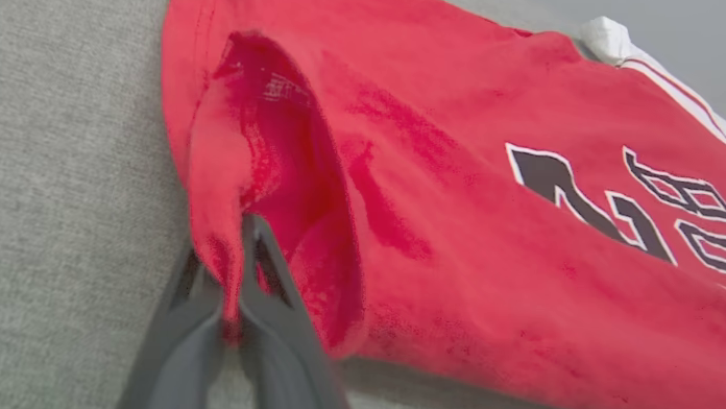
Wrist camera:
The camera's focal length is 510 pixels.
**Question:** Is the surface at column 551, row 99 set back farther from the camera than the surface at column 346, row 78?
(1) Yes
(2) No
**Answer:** (1)

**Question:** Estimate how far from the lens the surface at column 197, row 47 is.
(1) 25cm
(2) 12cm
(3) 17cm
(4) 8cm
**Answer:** (3)

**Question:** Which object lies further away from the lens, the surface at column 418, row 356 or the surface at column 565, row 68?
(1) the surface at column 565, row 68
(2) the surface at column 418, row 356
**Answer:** (1)

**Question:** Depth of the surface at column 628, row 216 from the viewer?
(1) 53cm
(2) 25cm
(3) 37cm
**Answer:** (2)

